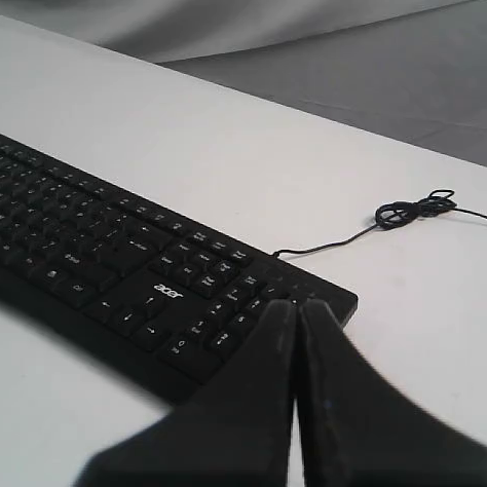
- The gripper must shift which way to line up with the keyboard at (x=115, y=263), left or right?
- Hmm, left.
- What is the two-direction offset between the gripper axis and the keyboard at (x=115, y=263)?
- You'd move 4.9 inches to the left and 3.3 inches down.
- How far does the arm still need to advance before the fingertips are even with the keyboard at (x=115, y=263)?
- Looks like 9.2 inches.
